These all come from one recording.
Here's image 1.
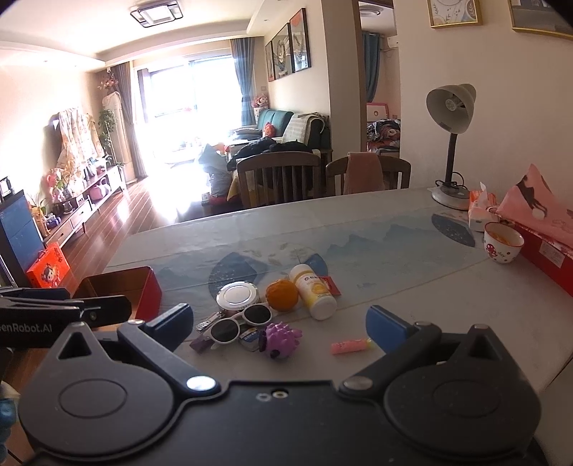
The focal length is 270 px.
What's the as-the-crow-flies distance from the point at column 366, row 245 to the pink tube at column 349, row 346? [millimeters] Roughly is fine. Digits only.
304
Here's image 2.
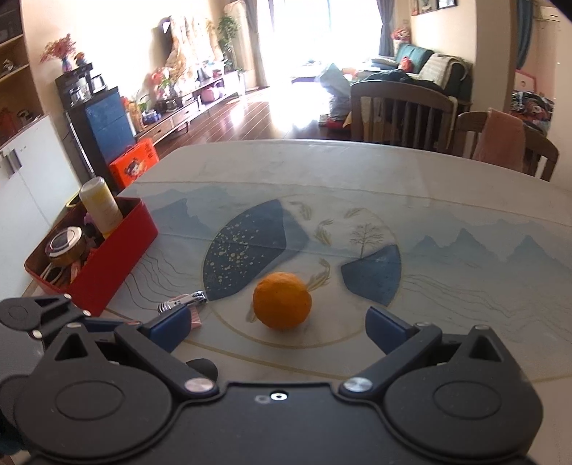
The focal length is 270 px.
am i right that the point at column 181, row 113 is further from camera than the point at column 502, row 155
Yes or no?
yes
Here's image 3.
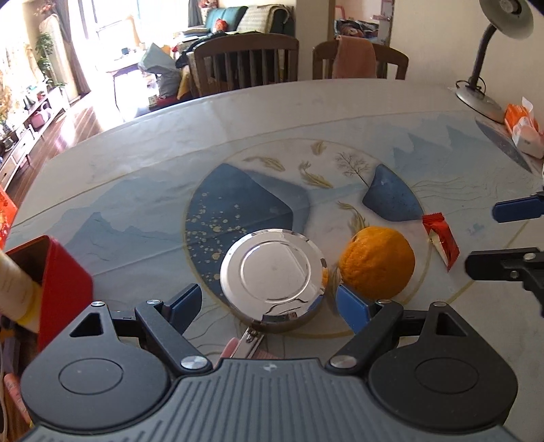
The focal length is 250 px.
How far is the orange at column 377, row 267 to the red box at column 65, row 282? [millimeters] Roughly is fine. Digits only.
229
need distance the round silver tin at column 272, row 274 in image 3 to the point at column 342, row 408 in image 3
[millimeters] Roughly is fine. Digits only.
135
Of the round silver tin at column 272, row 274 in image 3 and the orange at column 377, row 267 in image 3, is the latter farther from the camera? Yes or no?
no
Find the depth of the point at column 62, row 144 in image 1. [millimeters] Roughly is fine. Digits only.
2340
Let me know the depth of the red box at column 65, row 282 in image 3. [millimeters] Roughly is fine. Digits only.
148
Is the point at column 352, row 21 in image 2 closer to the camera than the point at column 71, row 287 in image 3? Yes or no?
no
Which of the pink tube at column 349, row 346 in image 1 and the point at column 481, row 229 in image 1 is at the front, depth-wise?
pink tube at column 349, row 346 in image 1
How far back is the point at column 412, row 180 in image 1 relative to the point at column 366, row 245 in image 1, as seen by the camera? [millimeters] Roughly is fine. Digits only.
663
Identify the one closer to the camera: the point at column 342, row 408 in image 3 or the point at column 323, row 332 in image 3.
point at column 342, row 408 in image 3
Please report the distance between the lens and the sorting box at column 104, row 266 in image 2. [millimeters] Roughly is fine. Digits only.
287
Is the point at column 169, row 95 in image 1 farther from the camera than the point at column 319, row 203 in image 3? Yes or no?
yes
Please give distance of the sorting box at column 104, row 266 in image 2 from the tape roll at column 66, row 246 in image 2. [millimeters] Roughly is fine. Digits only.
114
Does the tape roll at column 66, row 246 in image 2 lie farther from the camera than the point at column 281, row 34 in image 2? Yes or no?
no
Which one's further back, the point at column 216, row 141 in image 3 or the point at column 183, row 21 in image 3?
point at column 183, row 21 in image 3
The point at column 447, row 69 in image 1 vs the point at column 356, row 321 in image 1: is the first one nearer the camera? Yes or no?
no
